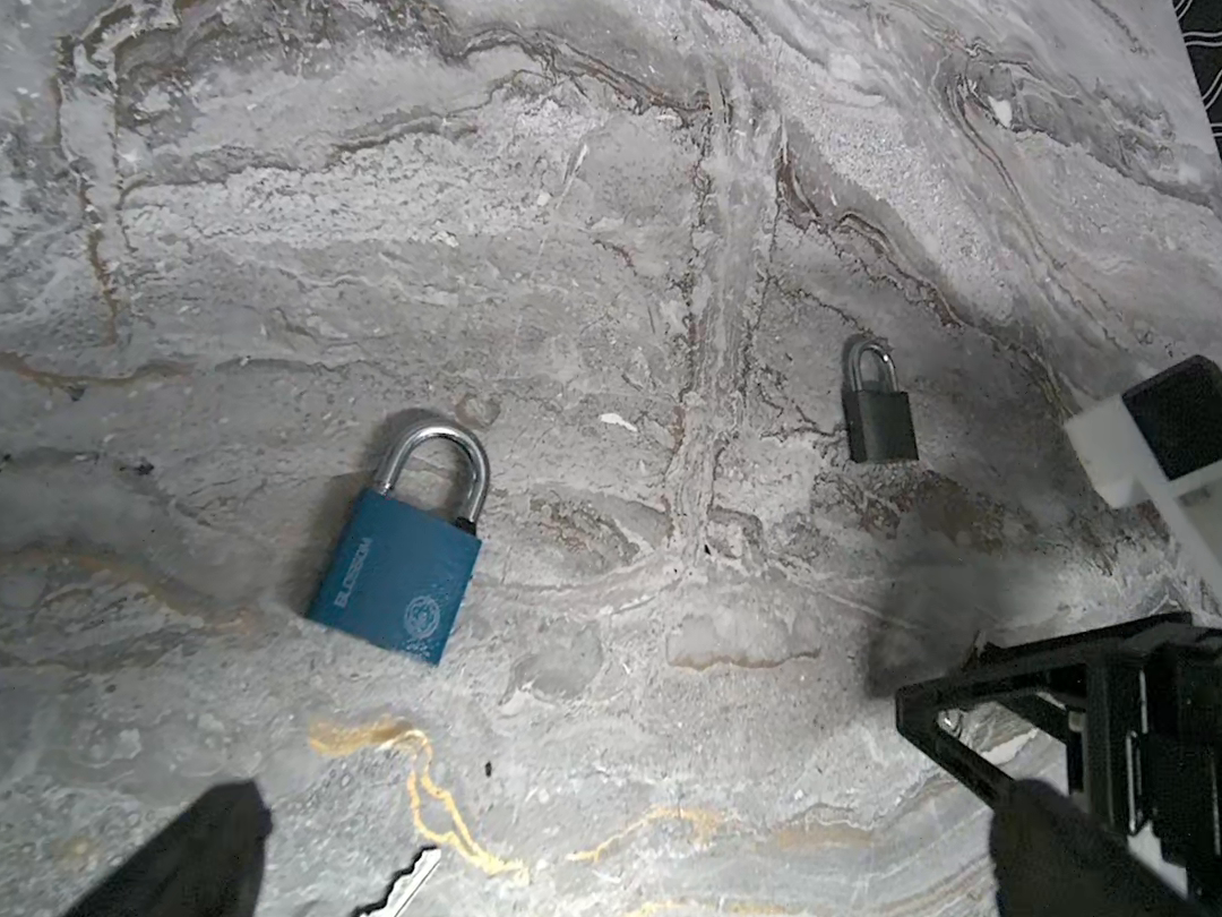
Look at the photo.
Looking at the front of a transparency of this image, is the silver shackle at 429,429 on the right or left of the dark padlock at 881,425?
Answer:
Left.
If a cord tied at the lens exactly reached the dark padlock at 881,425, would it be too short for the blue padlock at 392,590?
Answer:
No.
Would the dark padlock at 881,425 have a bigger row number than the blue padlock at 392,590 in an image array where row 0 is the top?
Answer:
No.
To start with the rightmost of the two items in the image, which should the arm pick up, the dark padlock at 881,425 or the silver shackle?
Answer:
The dark padlock.
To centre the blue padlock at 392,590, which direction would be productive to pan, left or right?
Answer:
Left.
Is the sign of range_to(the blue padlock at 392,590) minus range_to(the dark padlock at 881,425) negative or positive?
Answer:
Negative.
